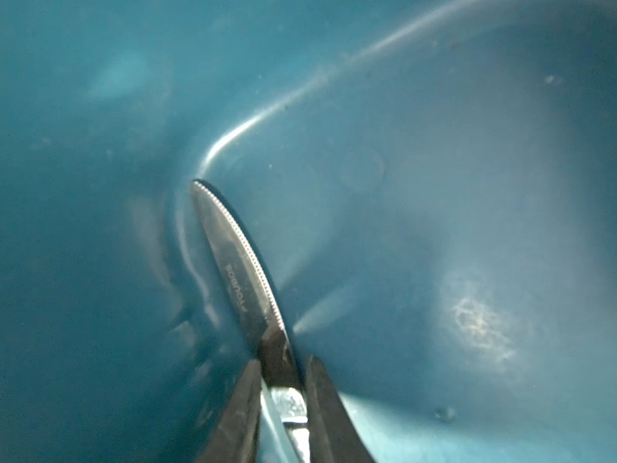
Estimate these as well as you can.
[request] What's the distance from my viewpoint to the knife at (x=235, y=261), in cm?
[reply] approximately 8.6 centimeters
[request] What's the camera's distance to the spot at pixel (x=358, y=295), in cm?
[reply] approximately 8.3 centimeters
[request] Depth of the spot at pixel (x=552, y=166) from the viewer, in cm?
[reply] approximately 6.9 centimeters
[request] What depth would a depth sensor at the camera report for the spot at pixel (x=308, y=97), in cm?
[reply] approximately 7.7 centimeters
